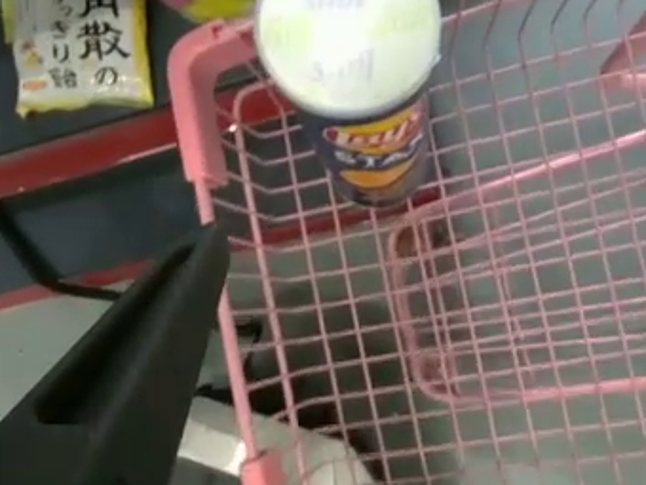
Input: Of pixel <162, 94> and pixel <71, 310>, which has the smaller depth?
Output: pixel <162, 94>
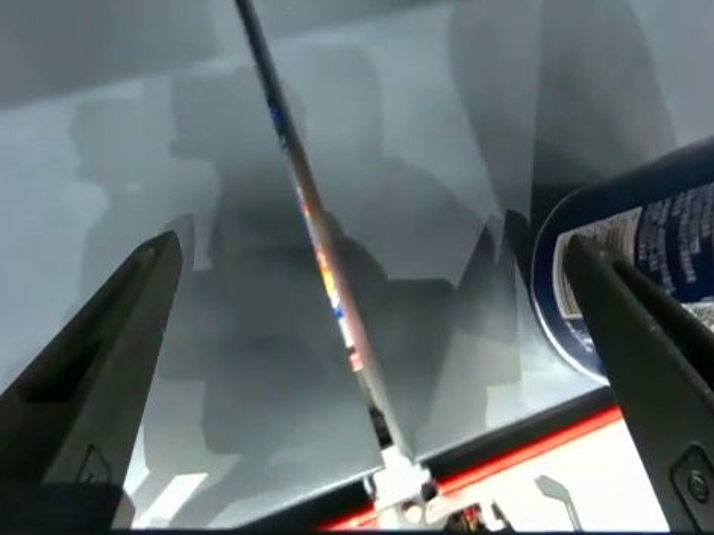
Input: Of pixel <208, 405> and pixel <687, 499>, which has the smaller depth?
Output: pixel <687, 499>
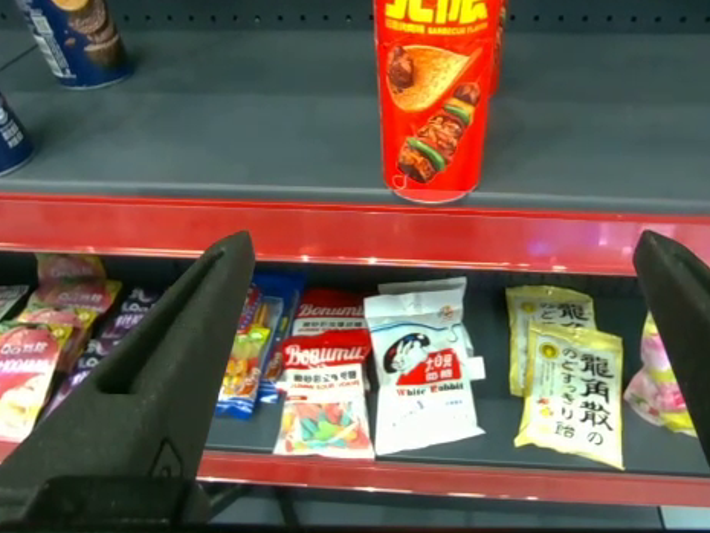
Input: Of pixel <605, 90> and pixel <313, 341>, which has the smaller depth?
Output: pixel <605, 90>
